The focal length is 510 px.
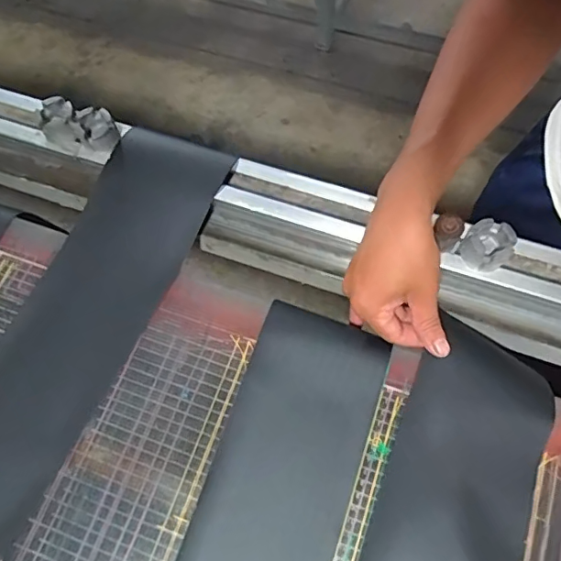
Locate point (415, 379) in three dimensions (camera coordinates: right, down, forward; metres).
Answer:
(0.118, 0.086, 0.446)

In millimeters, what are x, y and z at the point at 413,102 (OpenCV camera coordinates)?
(385, -514, 1478)

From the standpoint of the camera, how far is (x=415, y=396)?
439mm

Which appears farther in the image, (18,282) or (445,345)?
(18,282)

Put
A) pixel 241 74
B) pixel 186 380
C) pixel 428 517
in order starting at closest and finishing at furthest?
pixel 428 517 → pixel 186 380 → pixel 241 74

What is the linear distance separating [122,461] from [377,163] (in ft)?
3.873

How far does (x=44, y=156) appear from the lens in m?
0.534

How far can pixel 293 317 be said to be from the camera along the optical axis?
0.480 meters

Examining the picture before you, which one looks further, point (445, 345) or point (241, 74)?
point (241, 74)

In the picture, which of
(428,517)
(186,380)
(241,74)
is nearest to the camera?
(428,517)

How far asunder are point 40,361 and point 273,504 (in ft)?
0.804

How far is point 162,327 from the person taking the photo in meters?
0.471

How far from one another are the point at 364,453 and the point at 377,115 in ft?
4.048

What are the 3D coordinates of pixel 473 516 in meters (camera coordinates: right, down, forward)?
(0.153, 0.187, 0.406)

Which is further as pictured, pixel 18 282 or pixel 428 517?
pixel 18 282

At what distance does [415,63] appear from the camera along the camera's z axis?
4.930 ft

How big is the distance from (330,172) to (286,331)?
102.5 cm

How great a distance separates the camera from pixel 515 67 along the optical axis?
38.1 centimetres

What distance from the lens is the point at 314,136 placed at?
1465mm

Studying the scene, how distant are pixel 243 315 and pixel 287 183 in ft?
0.448

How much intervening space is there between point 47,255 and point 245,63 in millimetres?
1227

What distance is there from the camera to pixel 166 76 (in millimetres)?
1527

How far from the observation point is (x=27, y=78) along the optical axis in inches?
61.47
